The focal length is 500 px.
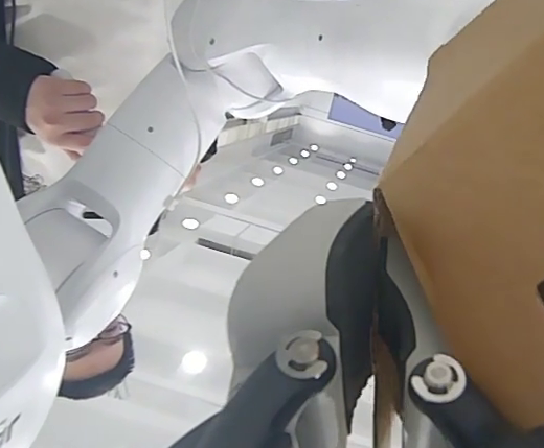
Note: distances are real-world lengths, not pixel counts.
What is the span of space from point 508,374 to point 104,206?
0.49 meters

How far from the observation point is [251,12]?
501 mm

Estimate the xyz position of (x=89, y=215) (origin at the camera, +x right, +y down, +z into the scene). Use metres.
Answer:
(-0.180, -0.008, 0.540)

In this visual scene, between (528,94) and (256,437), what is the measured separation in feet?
0.23

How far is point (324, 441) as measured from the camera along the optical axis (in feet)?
0.29

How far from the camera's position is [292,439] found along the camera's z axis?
0.08 meters

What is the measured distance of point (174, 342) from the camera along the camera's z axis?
25.561 ft

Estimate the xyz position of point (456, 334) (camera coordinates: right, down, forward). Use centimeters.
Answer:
(3.3, 2.0, 8.7)

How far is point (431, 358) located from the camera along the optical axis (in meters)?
0.08

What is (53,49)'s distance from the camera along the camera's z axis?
0.76 metres

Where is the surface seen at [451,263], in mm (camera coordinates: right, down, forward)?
(33, 7, 89)

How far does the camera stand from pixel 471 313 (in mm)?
85

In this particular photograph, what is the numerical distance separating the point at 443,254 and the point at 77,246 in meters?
0.49

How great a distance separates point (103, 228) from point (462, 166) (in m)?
0.50

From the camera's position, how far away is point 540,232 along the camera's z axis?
0.259 ft

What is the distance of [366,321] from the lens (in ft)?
0.35
